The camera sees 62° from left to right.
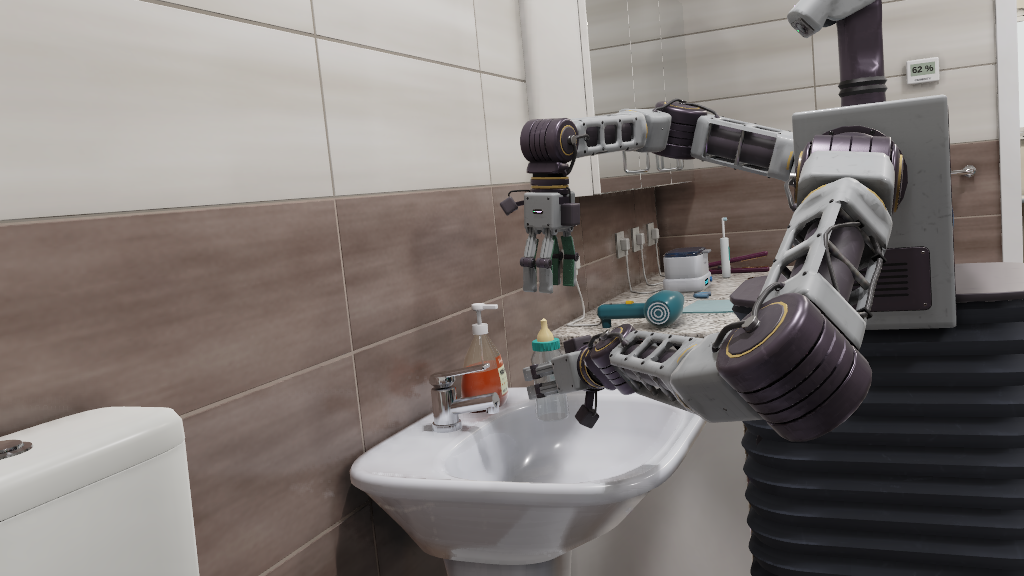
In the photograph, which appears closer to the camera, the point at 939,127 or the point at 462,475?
the point at 939,127

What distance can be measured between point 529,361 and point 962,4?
1977 mm

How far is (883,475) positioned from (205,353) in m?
0.915

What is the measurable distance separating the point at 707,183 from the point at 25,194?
2.671m

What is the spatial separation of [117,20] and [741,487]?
1.626 meters

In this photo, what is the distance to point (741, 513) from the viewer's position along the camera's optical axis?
200.2cm

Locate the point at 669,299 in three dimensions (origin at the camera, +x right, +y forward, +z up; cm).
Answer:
(38.3, 205.2, -2.8)

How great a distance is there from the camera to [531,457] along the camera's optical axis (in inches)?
62.14

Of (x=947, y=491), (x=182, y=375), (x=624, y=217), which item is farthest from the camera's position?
(x=624, y=217)

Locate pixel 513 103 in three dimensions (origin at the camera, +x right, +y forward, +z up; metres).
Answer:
(0.004, 2.023, 0.442)

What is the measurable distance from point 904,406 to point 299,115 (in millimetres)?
947

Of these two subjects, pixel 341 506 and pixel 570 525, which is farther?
pixel 341 506

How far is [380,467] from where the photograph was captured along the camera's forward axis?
1306 mm

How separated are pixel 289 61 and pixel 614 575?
152.0cm

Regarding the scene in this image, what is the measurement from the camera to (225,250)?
1108 millimetres

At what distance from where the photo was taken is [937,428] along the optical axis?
1.111 meters

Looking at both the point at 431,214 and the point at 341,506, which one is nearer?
the point at 341,506

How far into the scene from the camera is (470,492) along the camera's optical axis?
1174mm

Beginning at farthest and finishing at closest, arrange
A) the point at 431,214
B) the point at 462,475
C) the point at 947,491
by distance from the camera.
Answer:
the point at 431,214 > the point at 462,475 > the point at 947,491

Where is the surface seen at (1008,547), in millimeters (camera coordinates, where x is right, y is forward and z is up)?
(647, 1101, -338)

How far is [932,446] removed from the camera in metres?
1.123

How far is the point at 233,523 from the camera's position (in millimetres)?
1101

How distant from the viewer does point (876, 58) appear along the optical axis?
1.202m
